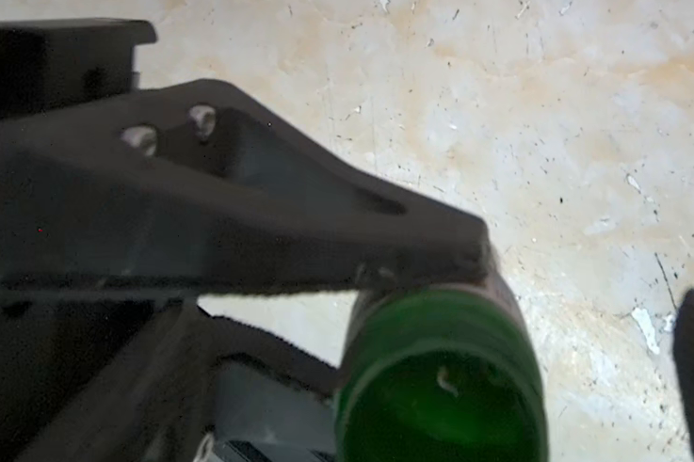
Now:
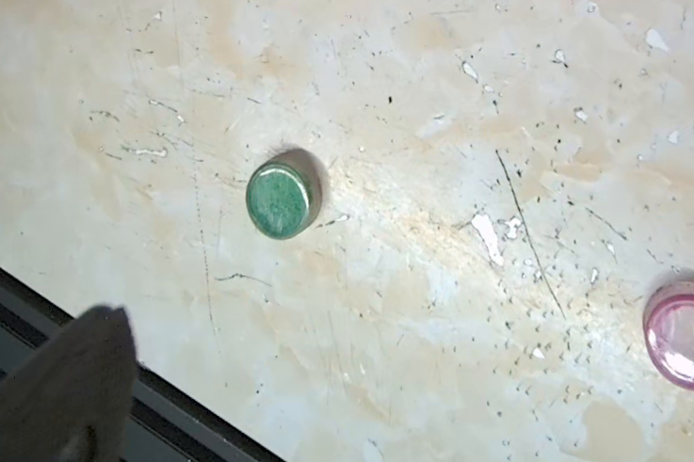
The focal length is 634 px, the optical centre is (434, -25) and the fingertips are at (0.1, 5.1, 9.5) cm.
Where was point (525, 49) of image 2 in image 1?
[684, 169]
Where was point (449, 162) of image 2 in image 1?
[613, 259]
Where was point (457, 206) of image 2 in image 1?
[618, 298]
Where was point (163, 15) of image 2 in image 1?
[362, 109]
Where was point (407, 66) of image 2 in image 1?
[577, 173]
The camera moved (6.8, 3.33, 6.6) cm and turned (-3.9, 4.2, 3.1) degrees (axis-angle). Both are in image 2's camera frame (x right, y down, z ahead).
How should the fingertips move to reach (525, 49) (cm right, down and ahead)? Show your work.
In image 1: (684, 169)
Lens distortion: small
Corrected for the turn = (684, 169) rotated by (3.9, -4.2, -3.1) degrees = (636, 106)
Parallax in x = 636 - 525 = 111 px
Pixels from centre = 636 - 434 = 202 px
Depth = (focal length * move right - pixels from centre * move ahead) / parallax = (634 * 6.8 - 202 * 6.6) / 111 = (4311.2 - 1333.2) / 111 = 2978 / 111 = 26.8 cm
Right of the camera ~ 3.9 cm
Down from the camera ~ 2.9 cm
Offset = (right, down, depth) - fingertips = (3.9, 2.9, 26.8) - (0.1, 5.1, 9.5) = (3.8, -2.2, 17.3) cm
Is that point where the fingertips would close? no
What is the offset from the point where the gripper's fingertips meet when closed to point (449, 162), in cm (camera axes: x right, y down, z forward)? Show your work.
In image 1: (613, 259)
Lens distortion: small
Corrected for the turn = (613, 259) rotated by (3.9, -4.2, -3.1) degrees = (573, 196)
Parallax in x = 573 - 449 = 124 px
Pixels from centre = 573 - 434 = 139 px
Depth = (focal length * move right - pixels from centre * move ahead) / parallax = (634 * 6.8 - 139 * 6.6) / 124 = (4311.2 - 917.4) / 124 = 3393.8 / 124 = 27.4 cm
Right of the camera ~ 0.7 cm
Down from the camera ~ 7.5 cm
Offset = (right, down, depth) - fingertips = (0.7, 7.5, 27.4) - (0.1, 5.1, 9.5) = (0.6, 2.4, 17.9) cm
Is that point where the fingertips would close? no
